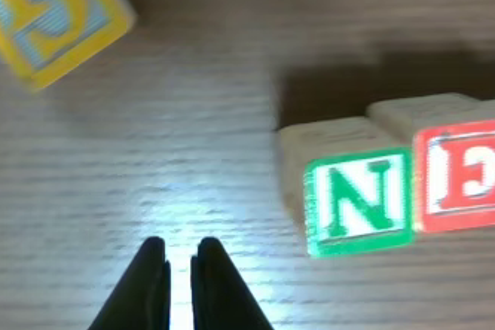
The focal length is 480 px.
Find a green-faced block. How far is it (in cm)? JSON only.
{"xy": [357, 183], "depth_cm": 12.7}
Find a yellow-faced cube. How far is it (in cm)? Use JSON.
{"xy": [43, 2], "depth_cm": 11.3}
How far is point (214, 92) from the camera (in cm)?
15.0
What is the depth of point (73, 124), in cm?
15.0
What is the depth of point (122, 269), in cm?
16.1
